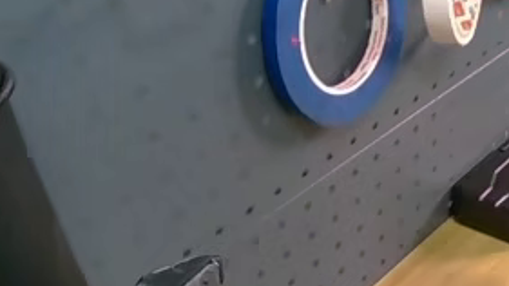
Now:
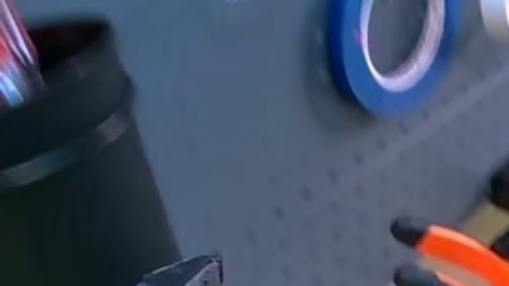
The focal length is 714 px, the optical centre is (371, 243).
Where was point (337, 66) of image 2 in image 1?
[274, 73]
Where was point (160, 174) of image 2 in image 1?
[79, 189]
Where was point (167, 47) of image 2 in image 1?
[80, 51]
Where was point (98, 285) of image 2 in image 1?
out of view
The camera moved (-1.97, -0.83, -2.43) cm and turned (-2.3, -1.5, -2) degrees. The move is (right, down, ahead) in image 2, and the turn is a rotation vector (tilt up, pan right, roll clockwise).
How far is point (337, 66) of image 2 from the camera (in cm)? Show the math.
Same point in image 1: (274, 73)
Lens distortion: small
With the camera's turn undone = (274, 73) rotated by (2.3, 1.5, 2) degrees = (299, 40)
Parallax in x = 299 - 337 = -38 px
Pixels from centre = 299 - 371 = -72 px
Depth = (focal length * move right - pixels from centre * move ahead) / parallax = (714 * (-1.97) - (-72) * (-2.43)) / (-38) = (-1406.58 - 174.96) / (-38) = -1581.54 / (-38) = 41.6 cm
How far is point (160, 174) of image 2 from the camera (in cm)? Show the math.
Same point in image 1: (79, 189)
Lens distortion: small
With the camera's turn undone = (79, 189) rotated by (2.3, 1.5, 2) degrees = (102, 151)
Parallax in x = 102 - 160 = -58 px
Pixels from centre = 102 - 371 = -269 px
Depth = (focal length * move right - pixels from centre * move ahead) / parallax = (714 * (-1.97) - (-269) * (-2.43)) / (-58) = (-1406.58 - 653.67) / (-58) = -2060.25 / (-58) = 35.5 cm
